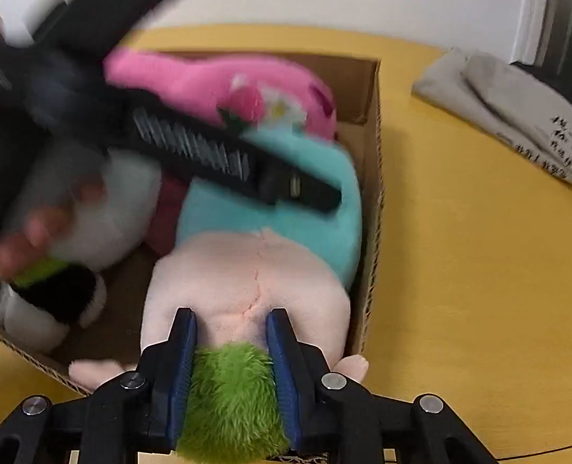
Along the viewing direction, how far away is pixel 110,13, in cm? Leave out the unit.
6.9

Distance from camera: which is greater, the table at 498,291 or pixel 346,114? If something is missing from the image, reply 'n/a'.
pixel 346,114

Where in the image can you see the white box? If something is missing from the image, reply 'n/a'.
n/a

